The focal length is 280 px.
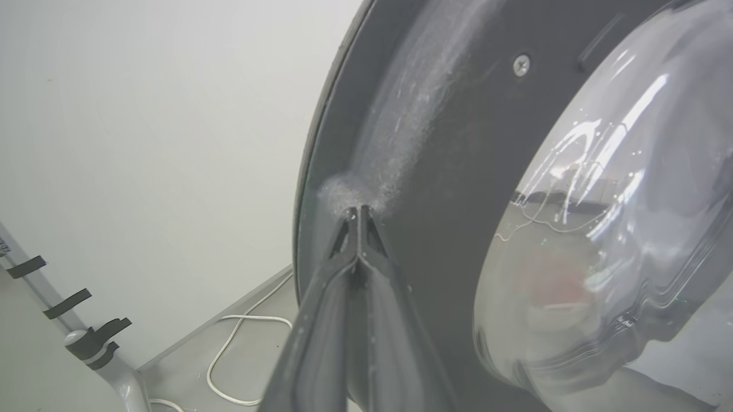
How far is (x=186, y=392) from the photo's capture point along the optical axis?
2.396ft

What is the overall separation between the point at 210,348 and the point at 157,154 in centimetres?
60.5

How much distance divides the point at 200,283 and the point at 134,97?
0.512m

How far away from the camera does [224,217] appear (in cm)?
78.3

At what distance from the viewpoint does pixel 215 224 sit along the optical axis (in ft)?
2.544

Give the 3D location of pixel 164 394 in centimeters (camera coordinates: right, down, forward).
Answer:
(-54.6, 54.5, 73.3)

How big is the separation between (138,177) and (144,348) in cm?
48.7

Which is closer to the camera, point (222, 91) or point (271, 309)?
point (222, 91)

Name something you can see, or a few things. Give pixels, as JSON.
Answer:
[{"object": "washing machine door", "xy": [446, 172]}]

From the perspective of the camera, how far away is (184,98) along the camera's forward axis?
0.647m

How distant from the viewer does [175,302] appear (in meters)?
0.773

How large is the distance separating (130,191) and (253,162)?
0.286m

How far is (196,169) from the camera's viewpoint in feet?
2.326

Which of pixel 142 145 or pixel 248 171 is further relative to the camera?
pixel 248 171

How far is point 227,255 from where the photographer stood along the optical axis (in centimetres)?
81.9

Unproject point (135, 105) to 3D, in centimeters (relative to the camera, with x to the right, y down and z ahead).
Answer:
(-49.3, -19.4, 59.0)

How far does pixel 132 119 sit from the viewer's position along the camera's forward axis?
0.596 m
